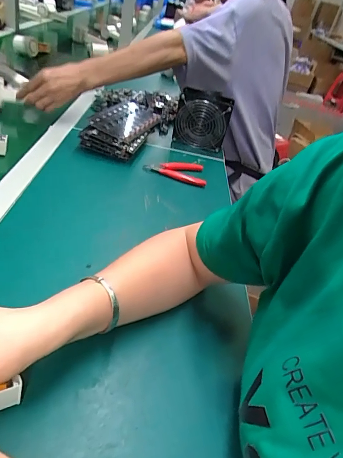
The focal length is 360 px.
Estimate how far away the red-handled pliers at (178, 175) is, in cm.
71.9
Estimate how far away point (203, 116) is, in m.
0.801
